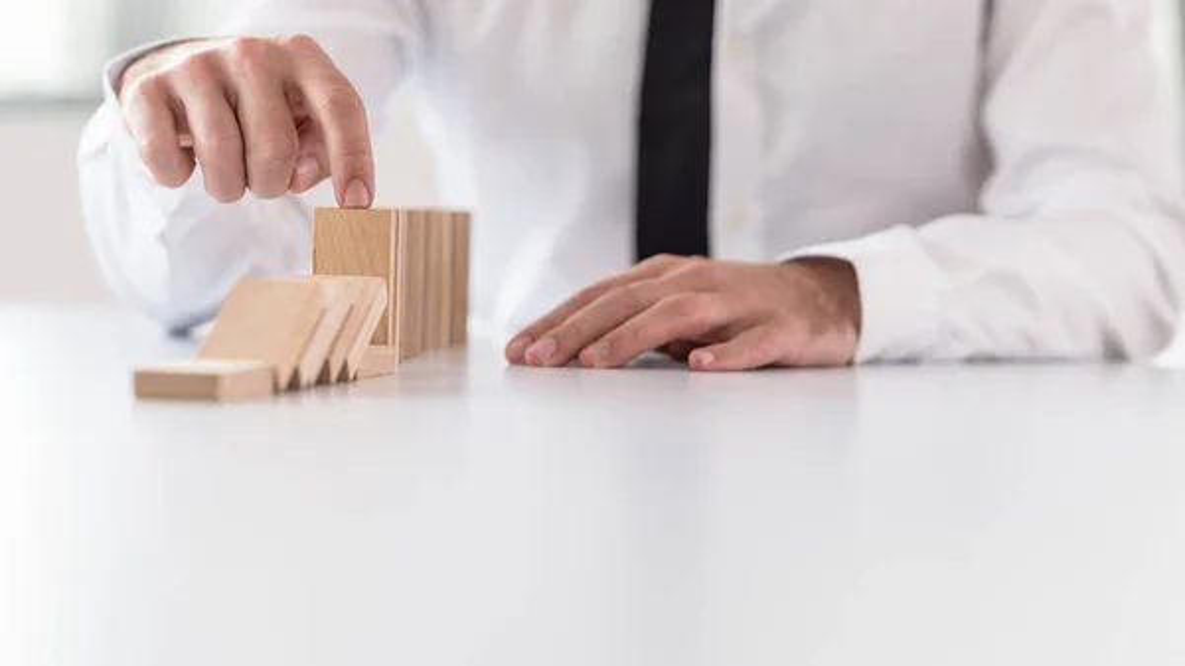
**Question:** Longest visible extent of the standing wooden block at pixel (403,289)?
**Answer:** 7.2 cm.

